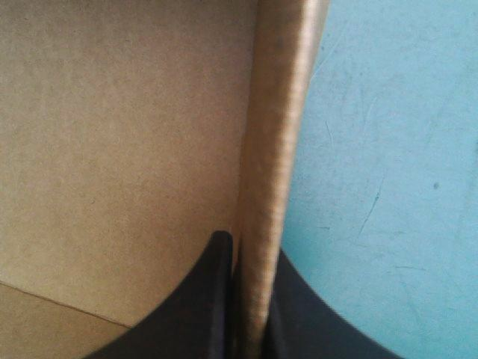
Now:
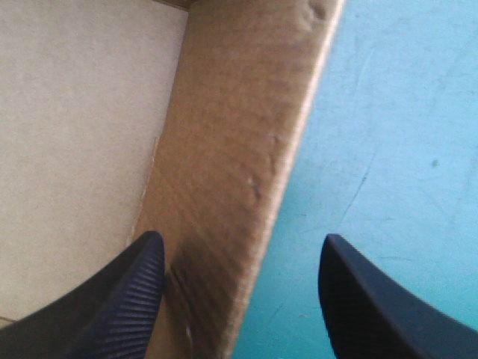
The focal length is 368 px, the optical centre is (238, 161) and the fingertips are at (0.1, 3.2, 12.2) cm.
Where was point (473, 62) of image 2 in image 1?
[459, 106]
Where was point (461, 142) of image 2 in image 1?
[457, 168]
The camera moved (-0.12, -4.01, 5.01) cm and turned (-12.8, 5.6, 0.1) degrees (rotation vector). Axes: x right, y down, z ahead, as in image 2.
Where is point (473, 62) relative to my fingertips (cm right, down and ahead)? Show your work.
In image 1: (459, 106)
Lens distortion: small
With the camera's turn undone = (459, 106) rotated by (12.8, -5.6, -0.1) degrees = (424, 23)
Disparity in x = 424 - 473 = -49 px
Pixels from centre = 424 - 238 = 186 px
Depth = (focal length · move right - pixels from centre · move ahead) / disparity = (368 · (-0.12) - 186 · 5.01) / (-49) = (-44.16 - 931.86) / (-49) = -976.02 / (-49) = 19.9 cm
Right of the camera = (x - centre x) · depth / focal length = (473 - 238) · 19.9 / 368 = 12.7 cm
Down from the camera = (y - centre y) · depth / focal length = (62 - 161) · 19.9 / 368 = -5.4 cm
Offset = (right, down, depth) - fingertips = (12.7, -5.4, 19.9) - (0.1, 3.2, 12.2) = (12.6, -8.6, 7.7) cm
Is that point where the fingertips would close? no
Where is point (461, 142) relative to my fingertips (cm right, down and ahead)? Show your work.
In image 1: (457, 168)
Lens distortion: small
With the camera's turn undone = (457, 168) rotated by (12.8, -5.6, -0.1) degrees = (415, 86)
Disparity in y = 86 - 142 = -56 px
Pixels from centre = 86 - 161 = -75 px
Depth = (focal length · move down - pixels from centre · move ahead) / disparity = (368 · (-4.01) - (-75) · 5.01) / (-56) = (-1475.68 - (-375.75)) / (-56) = -1099.93 / (-56) = 19.6 cm
Right of the camera = (x - centre x) · depth / focal length = (461 - 238) · 19.6 / 368 = 11.9 cm
Down from the camera = (y - centre y) · depth / focal length = (142 - 161) · 19.6 / 368 = -1.0 cm
Offset = (right, down, depth) - fingertips = (11.9, -1.0, 19.6) - (0.1, 3.2, 12.2) = (11.8, -4.2, 7.4) cm
Is that point where the fingertips would close? no
